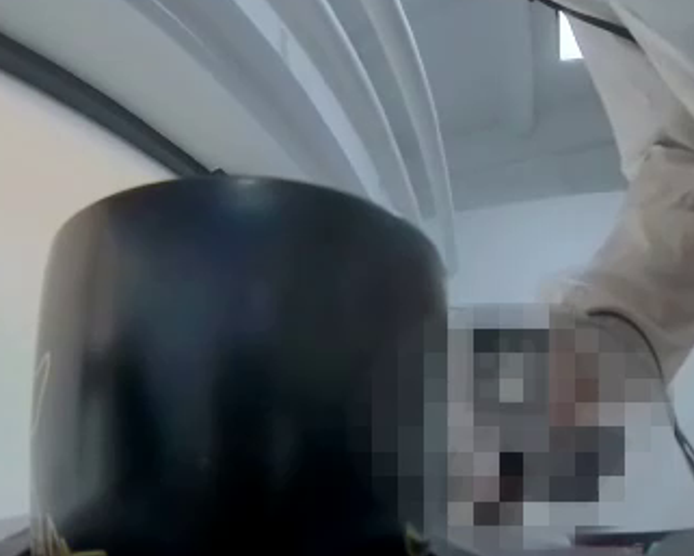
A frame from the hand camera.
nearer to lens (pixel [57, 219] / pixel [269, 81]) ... pixel [57, 219]
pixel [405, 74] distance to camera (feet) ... 4.0
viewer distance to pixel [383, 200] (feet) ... 6.7
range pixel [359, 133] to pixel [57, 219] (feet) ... 4.2
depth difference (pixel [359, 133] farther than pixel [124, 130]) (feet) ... 1.9
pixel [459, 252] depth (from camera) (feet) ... 9.8
